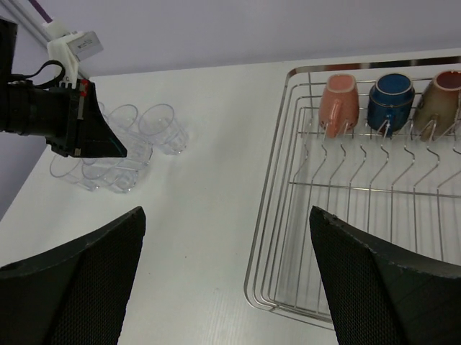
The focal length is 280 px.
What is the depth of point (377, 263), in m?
0.08
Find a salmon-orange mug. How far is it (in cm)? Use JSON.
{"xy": [338, 111], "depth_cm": 44.9}
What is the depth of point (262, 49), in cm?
68.7
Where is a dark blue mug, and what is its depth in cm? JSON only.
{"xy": [392, 91], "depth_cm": 42.0}
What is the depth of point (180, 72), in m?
0.78
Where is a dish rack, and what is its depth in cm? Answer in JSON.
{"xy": [394, 187], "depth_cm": 45.3}
